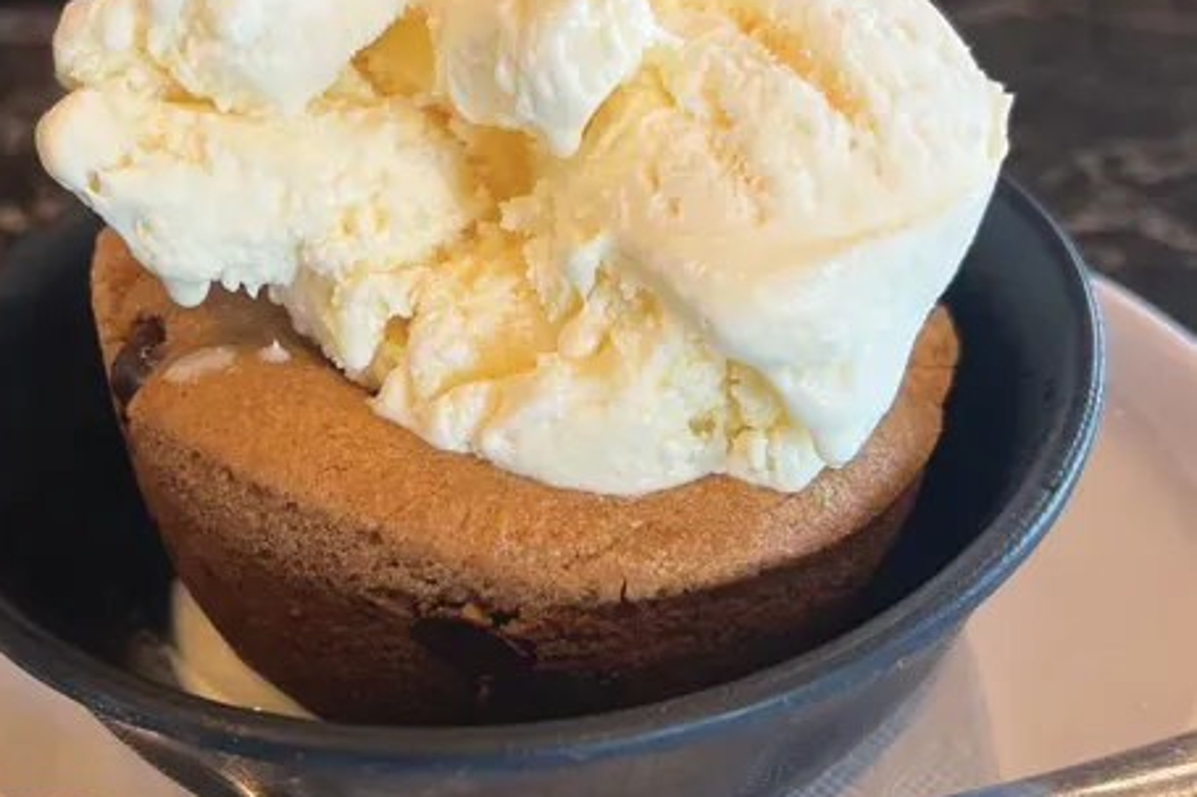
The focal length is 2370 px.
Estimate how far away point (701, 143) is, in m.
0.275
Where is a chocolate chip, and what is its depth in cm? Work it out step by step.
Position in the image: (472, 648)
Edges: (411, 624), (532, 666)
Size in pixels = sqrt((532 - 411)^2 + (666 - 624)^2) = 128 px
Real size ≈ 1.5 cm
Distance = focal length * real size / size in pixels = 2370 * 1.5 / 128 = 27.8 cm
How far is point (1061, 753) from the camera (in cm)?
31.3
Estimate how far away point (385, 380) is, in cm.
28.8
